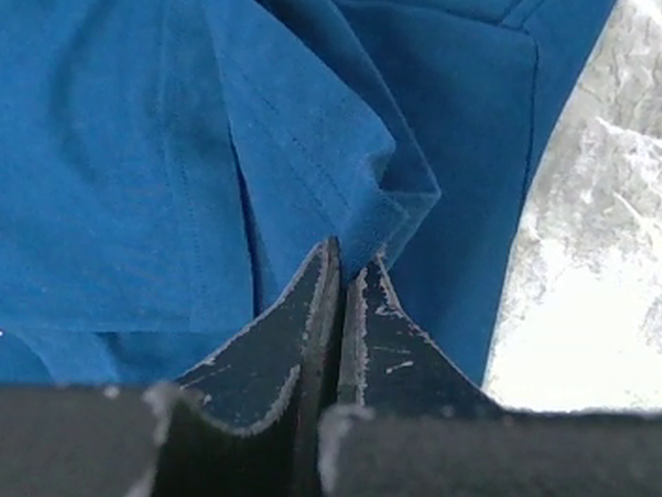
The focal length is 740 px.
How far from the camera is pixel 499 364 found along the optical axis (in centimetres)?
26.6

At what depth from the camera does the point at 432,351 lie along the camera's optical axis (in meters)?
0.093

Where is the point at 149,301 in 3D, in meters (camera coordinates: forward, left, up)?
(0.274, 0.065, -0.018)

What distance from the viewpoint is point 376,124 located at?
15.0 cm

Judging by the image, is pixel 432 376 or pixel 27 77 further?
pixel 27 77

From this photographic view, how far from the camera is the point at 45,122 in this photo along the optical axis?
0.876 ft

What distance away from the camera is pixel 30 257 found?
0.279m

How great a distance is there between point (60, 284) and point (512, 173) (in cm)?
16.8

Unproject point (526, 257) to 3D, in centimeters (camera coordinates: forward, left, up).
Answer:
(25.8, -6.9, -0.3)

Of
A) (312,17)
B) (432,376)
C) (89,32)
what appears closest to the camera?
(432,376)

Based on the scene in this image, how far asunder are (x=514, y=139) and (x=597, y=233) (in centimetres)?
4.5

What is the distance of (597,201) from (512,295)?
4.4cm

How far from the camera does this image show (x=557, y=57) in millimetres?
239

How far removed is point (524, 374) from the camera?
26.5 cm

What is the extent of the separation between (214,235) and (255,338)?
0.175 metres

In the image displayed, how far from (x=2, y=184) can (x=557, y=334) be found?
21.0 cm

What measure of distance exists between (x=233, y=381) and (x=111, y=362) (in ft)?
0.685

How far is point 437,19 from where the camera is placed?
24.3cm

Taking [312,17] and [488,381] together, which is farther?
[488,381]

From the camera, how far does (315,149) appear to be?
157mm

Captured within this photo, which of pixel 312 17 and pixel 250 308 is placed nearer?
pixel 312 17

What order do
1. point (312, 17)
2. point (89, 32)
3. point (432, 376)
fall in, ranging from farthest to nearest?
point (89, 32), point (312, 17), point (432, 376)

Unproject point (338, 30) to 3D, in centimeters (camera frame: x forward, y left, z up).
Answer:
(19.5, -0.2, 5.9)
